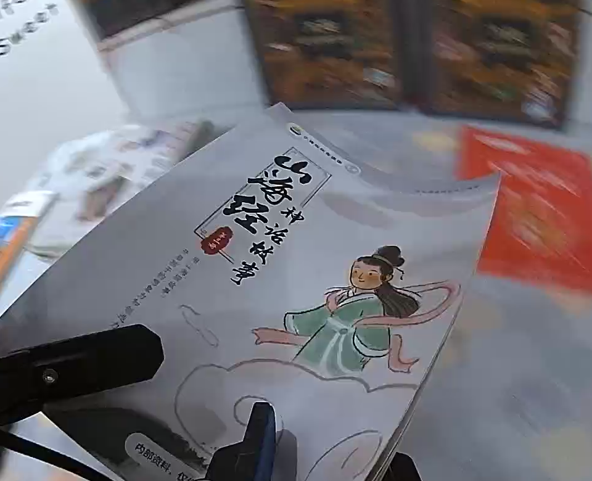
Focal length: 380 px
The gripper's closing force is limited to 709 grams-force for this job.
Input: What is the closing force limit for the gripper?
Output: 709 grams-force
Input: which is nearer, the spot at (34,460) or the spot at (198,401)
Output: the spot at (198,401)
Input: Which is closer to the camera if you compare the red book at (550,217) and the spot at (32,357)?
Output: the spot at (32,357)
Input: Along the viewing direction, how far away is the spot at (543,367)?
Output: 8.7 inches
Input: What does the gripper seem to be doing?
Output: Picking up or moving a booklet
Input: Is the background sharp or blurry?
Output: The background is blurry, as if the camera was moving.
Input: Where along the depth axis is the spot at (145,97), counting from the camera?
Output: 24.5 inches
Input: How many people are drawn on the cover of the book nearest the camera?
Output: There is one person drawn on the cover.
